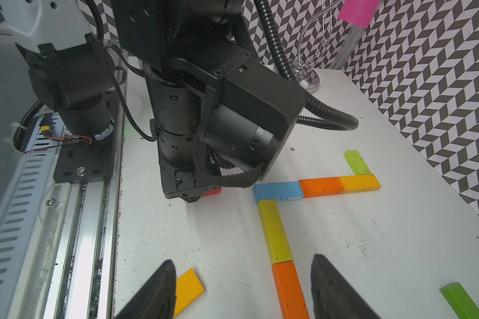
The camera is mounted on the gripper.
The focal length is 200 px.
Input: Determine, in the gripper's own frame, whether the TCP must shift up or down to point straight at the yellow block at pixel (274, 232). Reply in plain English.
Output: Shift down.
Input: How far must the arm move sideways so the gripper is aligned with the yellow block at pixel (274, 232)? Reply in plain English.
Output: It comes to 63 mm right.
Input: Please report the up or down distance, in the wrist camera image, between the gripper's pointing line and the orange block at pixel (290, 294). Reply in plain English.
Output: That's 175 mm down, gripper frame.
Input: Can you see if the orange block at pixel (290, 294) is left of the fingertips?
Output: No.
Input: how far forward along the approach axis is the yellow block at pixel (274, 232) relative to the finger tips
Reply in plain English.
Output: That'd be 158 mm.
